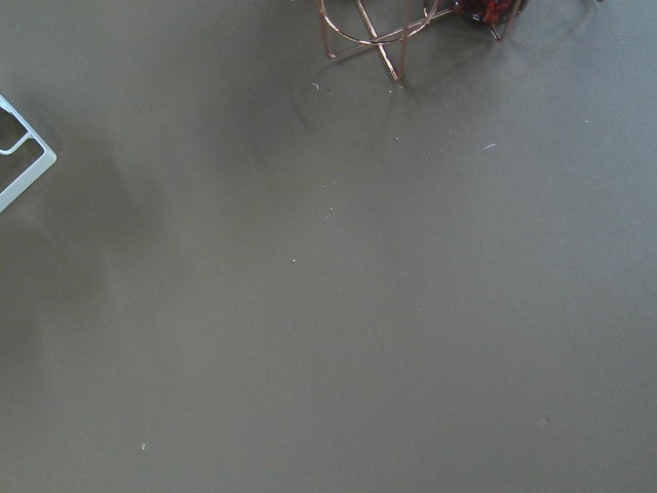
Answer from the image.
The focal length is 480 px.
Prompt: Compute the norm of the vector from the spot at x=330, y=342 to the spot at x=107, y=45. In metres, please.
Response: 0.325 metres

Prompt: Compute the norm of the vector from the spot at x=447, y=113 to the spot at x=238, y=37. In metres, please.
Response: 0.189 metres

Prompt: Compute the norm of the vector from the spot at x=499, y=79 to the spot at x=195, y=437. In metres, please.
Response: 0.357 metres

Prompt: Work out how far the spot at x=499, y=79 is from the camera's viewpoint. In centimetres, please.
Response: 38.1 centimetres

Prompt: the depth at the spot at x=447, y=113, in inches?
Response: 14.9 inches

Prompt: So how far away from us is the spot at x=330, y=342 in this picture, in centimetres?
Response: 34.4 centimetres

